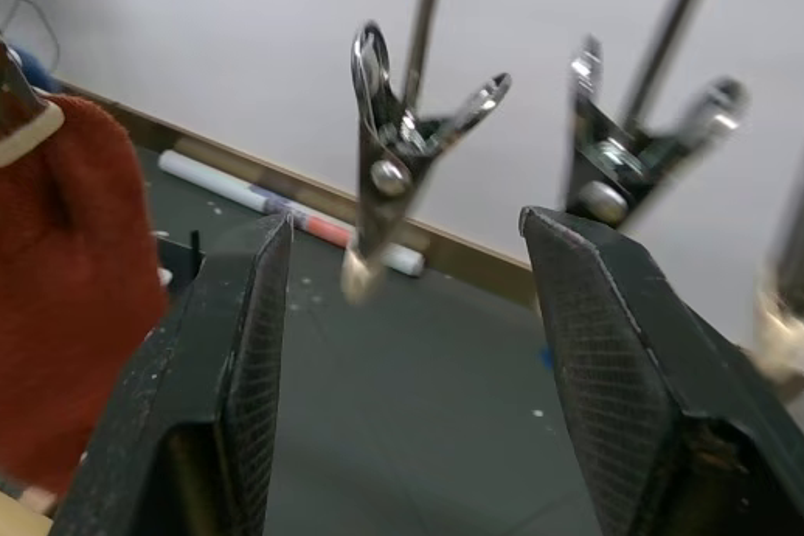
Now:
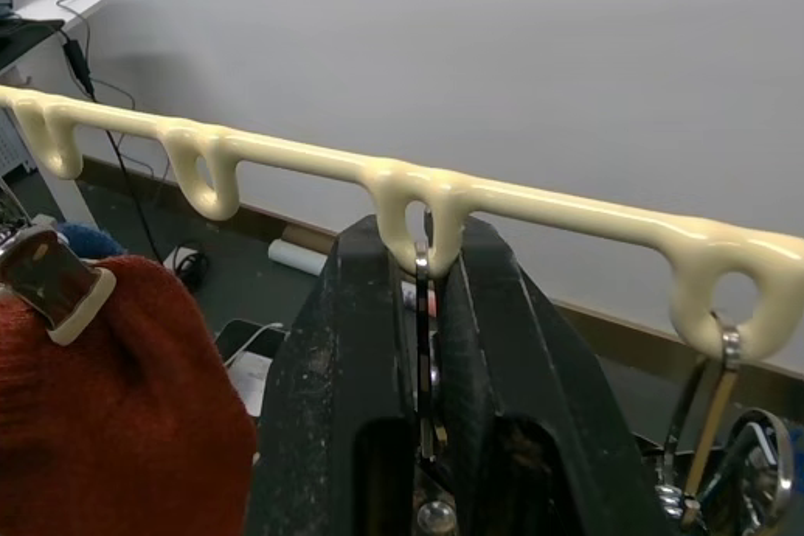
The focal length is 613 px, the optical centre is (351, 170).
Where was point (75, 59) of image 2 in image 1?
out of view
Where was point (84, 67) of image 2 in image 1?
out of view
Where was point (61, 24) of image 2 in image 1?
out of view
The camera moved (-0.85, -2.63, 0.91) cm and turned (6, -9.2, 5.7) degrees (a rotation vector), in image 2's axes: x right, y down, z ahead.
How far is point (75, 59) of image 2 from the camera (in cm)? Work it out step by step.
In image 1: out of view, so can't triangulate
Depth by eye ~ 94.4 cm
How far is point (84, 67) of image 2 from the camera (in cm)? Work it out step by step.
In image 1: out of view, so can't triangulate
Depth by eye ~ 96.4 cm
